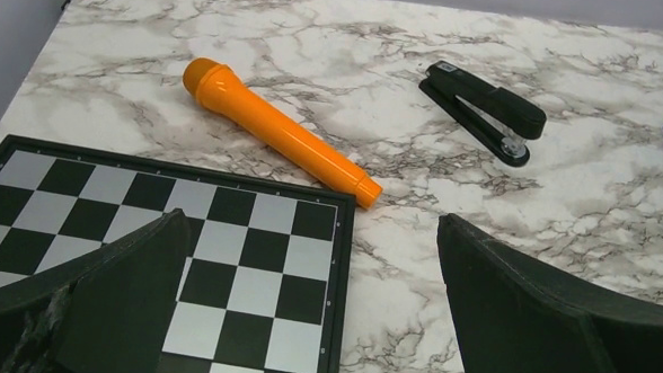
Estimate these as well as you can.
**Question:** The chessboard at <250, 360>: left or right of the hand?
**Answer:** Going by the photo, left.

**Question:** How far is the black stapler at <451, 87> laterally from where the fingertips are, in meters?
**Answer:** Best guess: 0.144 m right.

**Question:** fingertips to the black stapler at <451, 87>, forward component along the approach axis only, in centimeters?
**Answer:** Around 31.0 cm forward.

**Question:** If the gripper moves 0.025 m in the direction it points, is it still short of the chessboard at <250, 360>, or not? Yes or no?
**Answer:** no

